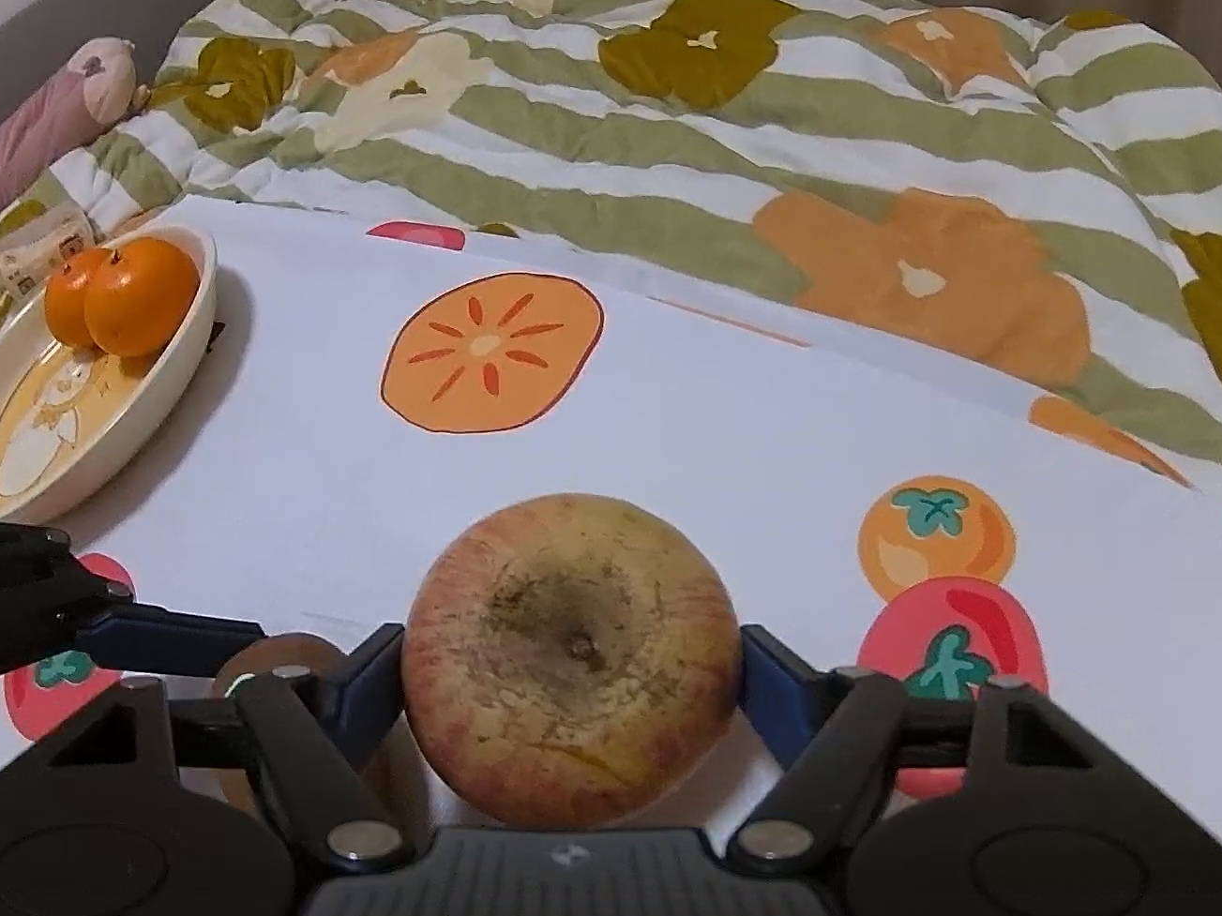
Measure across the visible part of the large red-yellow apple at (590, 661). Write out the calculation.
Real size: about 6.1 cm
Endpoints: (402, 661), (739, 661)
Size in the image = 739 - 402 = 337 px
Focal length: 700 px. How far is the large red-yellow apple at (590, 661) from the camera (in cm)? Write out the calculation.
Depth = focal length * real size / size in the image = 700 * 6.1 / 337 = 12.7 cm
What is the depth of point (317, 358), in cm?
27.6
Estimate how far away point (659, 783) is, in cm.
11.2
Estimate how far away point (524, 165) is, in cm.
68.4
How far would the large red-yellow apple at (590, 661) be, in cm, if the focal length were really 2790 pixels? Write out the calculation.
Depth = focal length * real size / size in the image = 2790 * 6.1 / 337 = 50.5 cm
